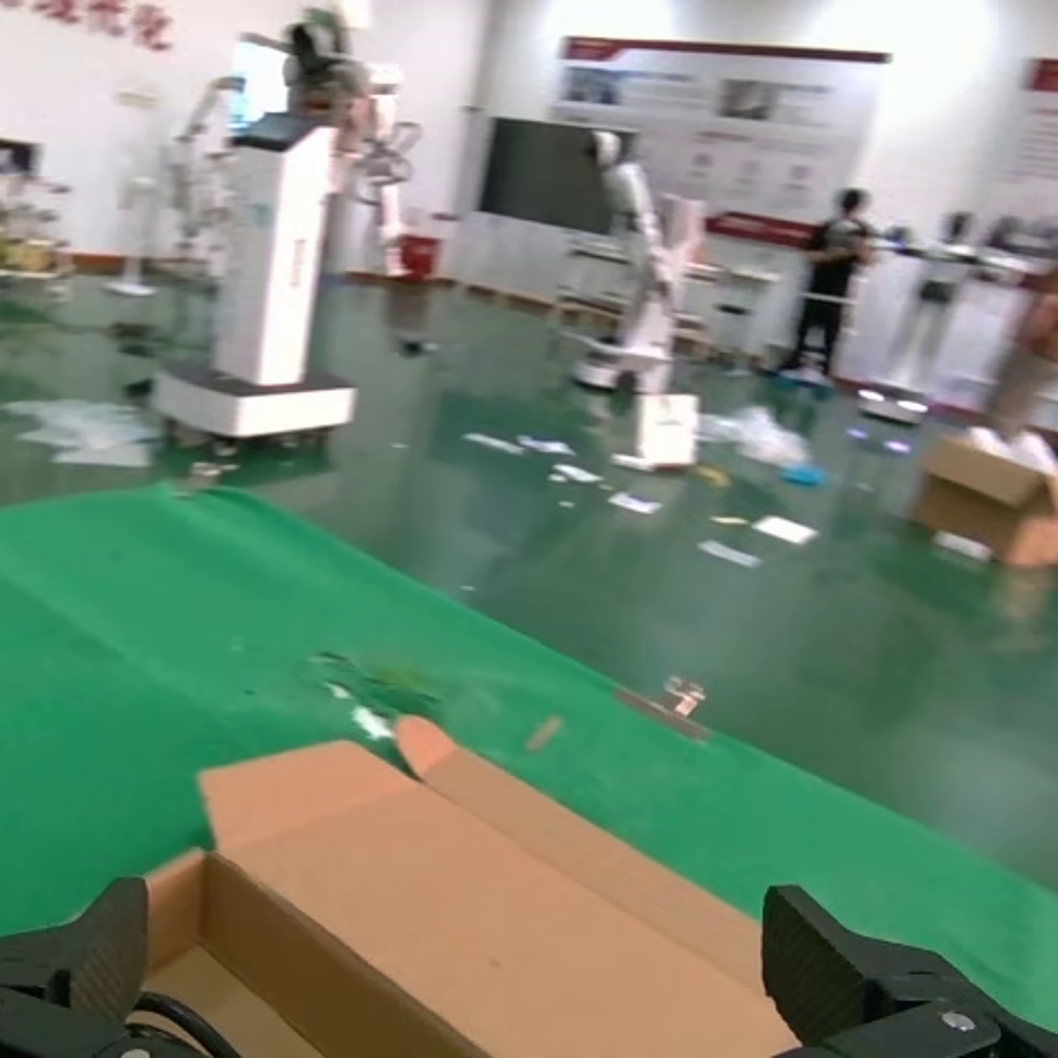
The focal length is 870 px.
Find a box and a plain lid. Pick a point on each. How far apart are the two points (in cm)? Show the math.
Box: at (984, 497), depth ≈ 344.4 cm
Plain lid: at (514, 953), depth ≈ 38.2 cm
Gap in the image plane ≈ 231.3 cm
Depth gap = 344.4 - 38.2 = 306.2 cm
Total distance = sqrt(gap in the image plane^2 + depth gap^2) = sqrt(231.3^2 + 306.2^2) = 383.7 cm
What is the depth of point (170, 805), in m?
0.470
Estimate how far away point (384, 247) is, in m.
3.017
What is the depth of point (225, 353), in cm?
302.1
